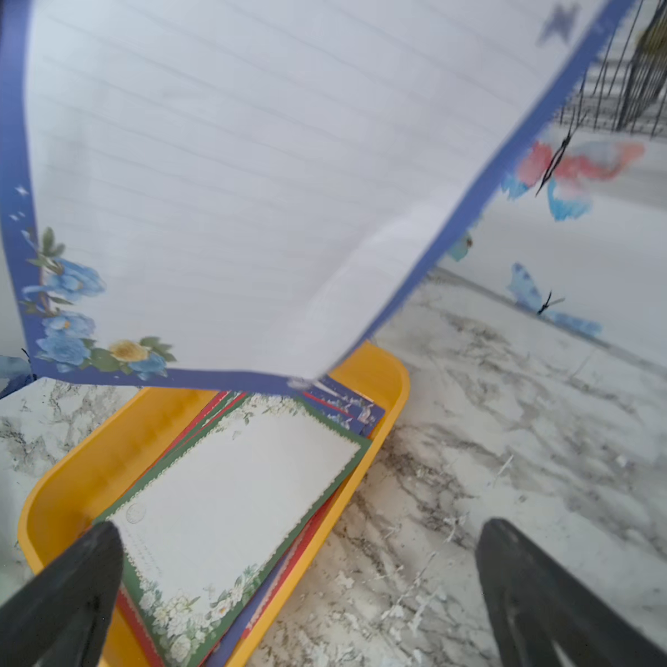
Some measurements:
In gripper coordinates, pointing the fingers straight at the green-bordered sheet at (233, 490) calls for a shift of 6 cm left and 23 cm down.
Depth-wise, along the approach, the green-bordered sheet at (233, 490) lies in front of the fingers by 22 cm.
